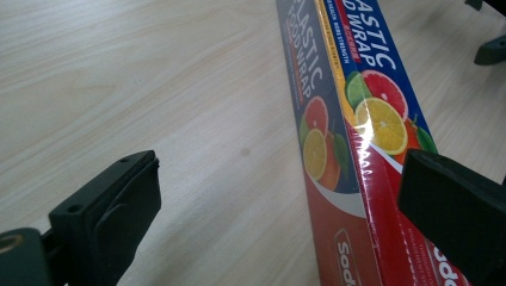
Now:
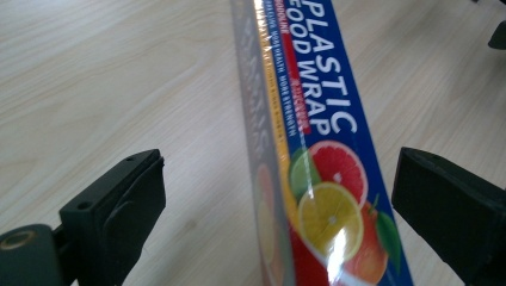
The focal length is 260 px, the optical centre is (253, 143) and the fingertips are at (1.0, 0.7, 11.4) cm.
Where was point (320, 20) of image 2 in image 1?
out of view
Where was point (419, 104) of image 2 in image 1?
[433, 84]
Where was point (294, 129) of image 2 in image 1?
[348, 59]
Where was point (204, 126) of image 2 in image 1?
[255, 77]
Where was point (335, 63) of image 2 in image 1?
[375, 21]
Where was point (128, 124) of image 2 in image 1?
[184, 72]
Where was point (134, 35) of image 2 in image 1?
[194, 2]
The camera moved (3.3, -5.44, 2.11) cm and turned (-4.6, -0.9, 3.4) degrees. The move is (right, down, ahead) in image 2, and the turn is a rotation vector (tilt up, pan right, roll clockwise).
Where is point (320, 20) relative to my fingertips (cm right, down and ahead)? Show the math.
Same point in image 1: out of view, so can't triangulate
Estimated depth ≈ 14.7 cm
Right of the camera = (x - centre x) * depth / focal length = (320 - 253) * 14.7 / 260 = 3.8 cm
Down from the camera = (y - centre y) * depth / focal length = (20 - 143) * 14.7 / 260 = -7.0 cm
Offset = (right, down, depth) - fingertips = (3.8, -7.0, 14.7) - (1.0, 0.7, 11.4) = (2.8, -7.7, 3.3) cm
Would closing now pinch that exact spot? no
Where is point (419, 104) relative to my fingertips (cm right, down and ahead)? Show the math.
Same point in image 1: (433, 84)
Lens distortion: small
With the camera's turn undone = (433, 84) rotated by (4.6, 0.9, -3.4) degrees = (439, 50)
Parallax in y = 50 - 104 = -54 px
Pixels from centre = 50 - 143 = -93 px
Depth = (focal length * move down - pixels from centre * move ahead) / parallax = (260 * (-5.44) - (-93) * 2.11) / (-54) = (-1414.4 - (-196.23)) / (-54) = -1218.17 / (-54) = 22.6 cm
Right of the camera ≈ 14.6 cm
Down from the camera ≈ -3.4 cm
Offset = (right, down, depth) - fingertips = (14.6, -3.4, 22.6) - (1.0, 0.7, 11.4) = (13.6, -4.1, 11.2) cm
Would closing now pinch that exact spot? no
